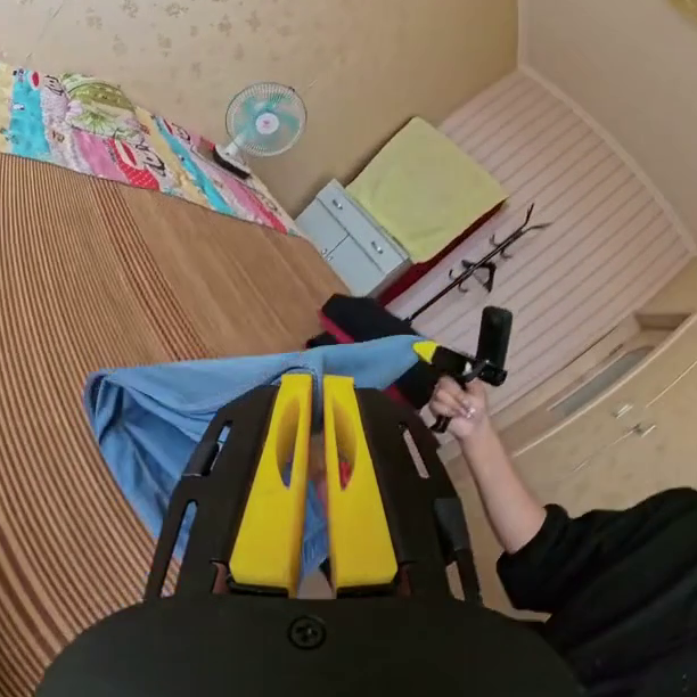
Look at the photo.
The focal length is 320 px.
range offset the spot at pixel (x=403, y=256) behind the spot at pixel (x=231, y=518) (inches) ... 91.5
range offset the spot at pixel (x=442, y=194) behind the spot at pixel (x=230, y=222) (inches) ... 54.6
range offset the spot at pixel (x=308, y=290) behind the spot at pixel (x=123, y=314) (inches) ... 25.8
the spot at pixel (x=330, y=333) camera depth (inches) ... 36.0
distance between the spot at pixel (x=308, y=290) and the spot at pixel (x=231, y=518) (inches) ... 40.6
